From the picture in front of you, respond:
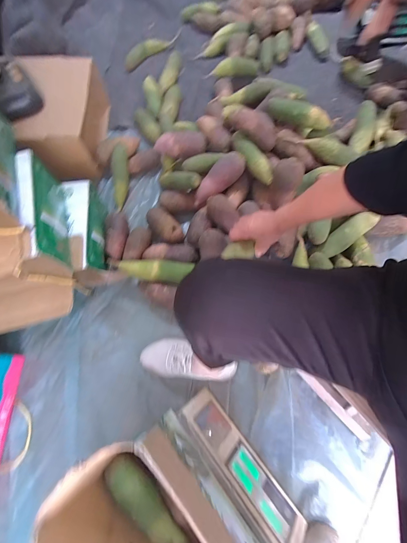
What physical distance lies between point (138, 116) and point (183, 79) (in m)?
0.262

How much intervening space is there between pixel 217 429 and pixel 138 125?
1.006 m

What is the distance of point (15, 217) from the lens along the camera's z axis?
48.2cm

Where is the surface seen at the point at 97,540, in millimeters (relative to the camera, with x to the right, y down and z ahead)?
(-135, 341, 323)

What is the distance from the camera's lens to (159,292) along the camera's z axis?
0.669 m

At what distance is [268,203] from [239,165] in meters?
0.145

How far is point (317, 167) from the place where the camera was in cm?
75.6

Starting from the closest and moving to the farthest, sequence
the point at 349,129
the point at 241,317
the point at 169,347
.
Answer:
the point at 241,317, the point at 169,347, the point at 349,129

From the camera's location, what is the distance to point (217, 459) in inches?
20.60

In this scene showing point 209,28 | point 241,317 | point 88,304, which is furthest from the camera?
point 209,28

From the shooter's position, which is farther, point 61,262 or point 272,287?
point 61,262

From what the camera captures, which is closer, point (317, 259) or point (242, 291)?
point (242, 291)

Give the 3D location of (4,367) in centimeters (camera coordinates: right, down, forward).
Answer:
(-48.6, 23.5, 62.2)

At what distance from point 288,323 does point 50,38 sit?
1.353 meters

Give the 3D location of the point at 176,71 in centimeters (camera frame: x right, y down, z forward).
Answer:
(-10.9, -80.5, 102.3)

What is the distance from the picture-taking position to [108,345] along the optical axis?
68.7 centimetres

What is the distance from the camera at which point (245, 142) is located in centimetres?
77.5

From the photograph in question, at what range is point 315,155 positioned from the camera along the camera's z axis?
2.444 feet

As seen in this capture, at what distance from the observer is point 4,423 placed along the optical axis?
24.16 inches

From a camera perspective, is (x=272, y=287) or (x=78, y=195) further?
(x=78, y=195)

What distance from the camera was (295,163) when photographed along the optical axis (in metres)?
0.678

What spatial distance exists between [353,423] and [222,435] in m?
0.314

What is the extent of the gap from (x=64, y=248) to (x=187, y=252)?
0.310 m
